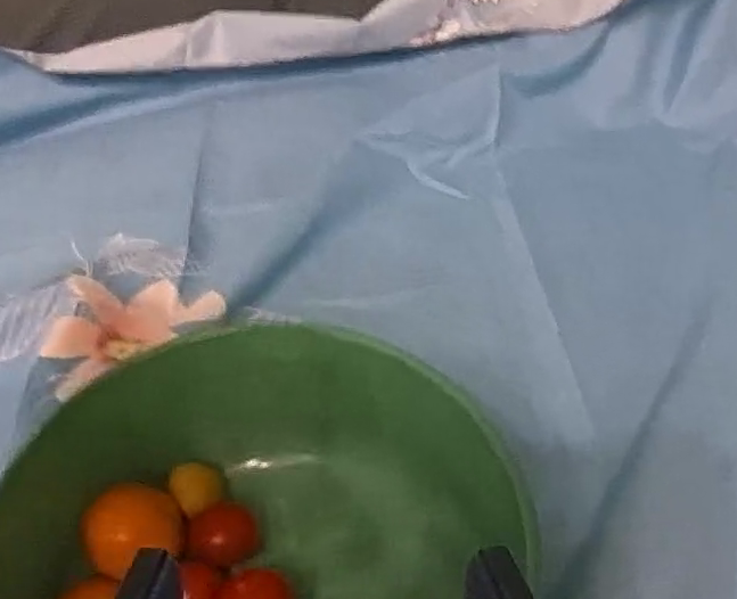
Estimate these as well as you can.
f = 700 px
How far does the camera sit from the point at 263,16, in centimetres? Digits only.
55

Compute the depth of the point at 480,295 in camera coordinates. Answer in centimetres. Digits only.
40

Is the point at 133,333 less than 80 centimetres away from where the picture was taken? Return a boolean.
True

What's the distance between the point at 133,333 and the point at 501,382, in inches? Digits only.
8

